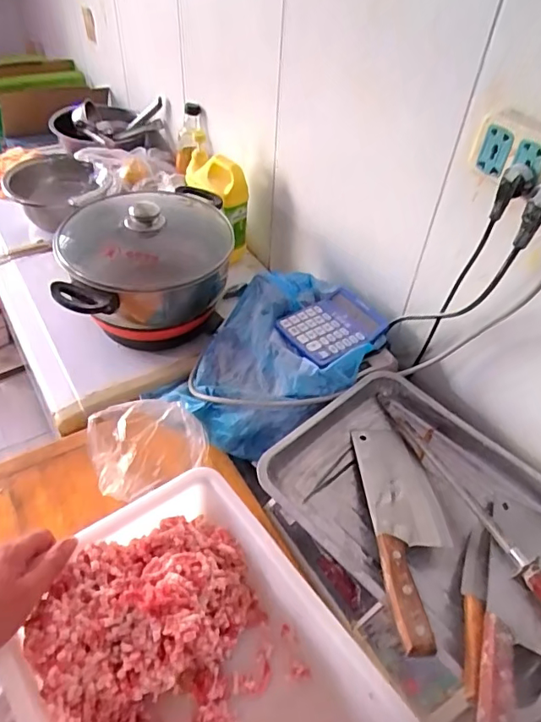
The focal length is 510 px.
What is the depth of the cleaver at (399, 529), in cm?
62.7
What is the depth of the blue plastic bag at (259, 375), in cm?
83.0
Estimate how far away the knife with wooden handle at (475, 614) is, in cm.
58.3
